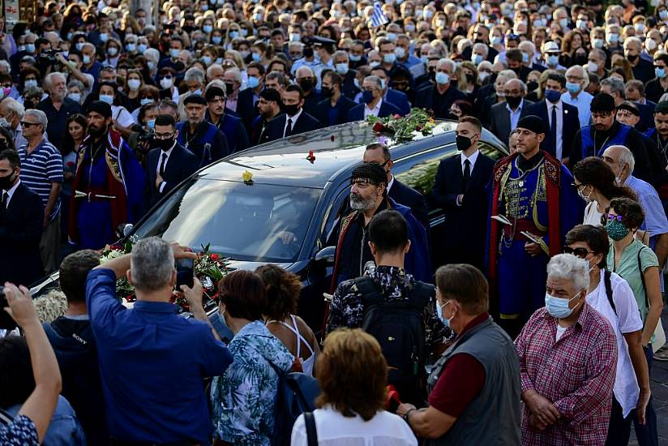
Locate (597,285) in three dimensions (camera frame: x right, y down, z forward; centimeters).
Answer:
(154, 37, 602)

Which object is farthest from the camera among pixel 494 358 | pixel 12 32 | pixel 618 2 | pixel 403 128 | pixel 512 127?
pixel 618 2

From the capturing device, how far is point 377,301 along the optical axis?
547 centimetres

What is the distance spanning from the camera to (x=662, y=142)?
11375 millimetres

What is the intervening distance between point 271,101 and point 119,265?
331 inches

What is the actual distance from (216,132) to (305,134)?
1.75 meters

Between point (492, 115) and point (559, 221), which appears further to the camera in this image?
point (492, 115)

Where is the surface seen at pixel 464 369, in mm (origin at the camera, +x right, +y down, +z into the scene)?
(580, 653, 4590)

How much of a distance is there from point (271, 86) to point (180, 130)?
3.01 m

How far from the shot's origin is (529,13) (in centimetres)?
2811

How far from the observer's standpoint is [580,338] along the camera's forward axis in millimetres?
5430

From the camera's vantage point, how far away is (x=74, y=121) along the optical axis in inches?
469

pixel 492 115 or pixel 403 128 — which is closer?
pixel 403 128

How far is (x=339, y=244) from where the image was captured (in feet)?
23.4

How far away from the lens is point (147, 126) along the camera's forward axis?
509 inches

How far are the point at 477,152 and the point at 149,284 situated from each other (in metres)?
5.51

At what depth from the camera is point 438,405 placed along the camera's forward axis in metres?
4.62

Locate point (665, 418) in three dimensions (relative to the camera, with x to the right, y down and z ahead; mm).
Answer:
(2492, 1463, 7723)

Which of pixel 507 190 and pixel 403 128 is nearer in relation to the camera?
pixel 507 190

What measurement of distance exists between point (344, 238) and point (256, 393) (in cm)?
235

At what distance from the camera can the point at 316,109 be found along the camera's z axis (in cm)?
1453

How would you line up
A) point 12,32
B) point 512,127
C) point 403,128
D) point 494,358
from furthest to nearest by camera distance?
point 12,32
point 512,127
point 403,128
point 494,358

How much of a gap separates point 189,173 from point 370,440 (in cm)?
670
